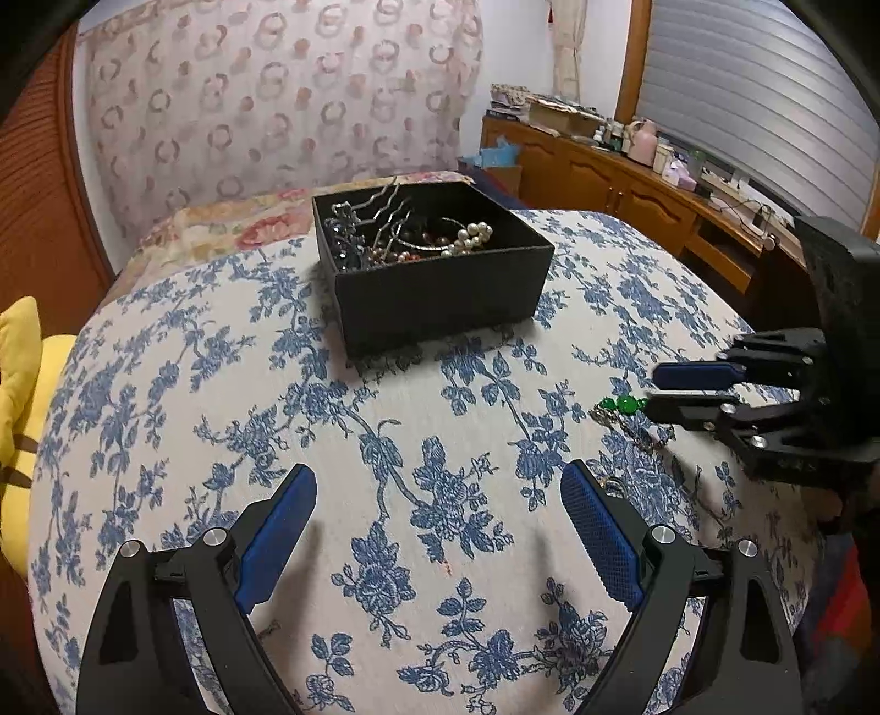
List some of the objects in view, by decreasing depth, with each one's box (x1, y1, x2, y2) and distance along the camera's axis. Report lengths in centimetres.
cardboard box: [484, 166, 522, 197], 162.8 cm
wooden cabinet: [554, 148, 620, 213], 129.6 cm
cardboard box: [528, 101, 601, 137], 124.9 cm
wooden cabinet: [613, 179, 696, 257], 101.2 cm
green bead bracelet: [598, 394, 648, 416], 17.6 cm
black box: [312, 182, 554, 358], 16.9 cm

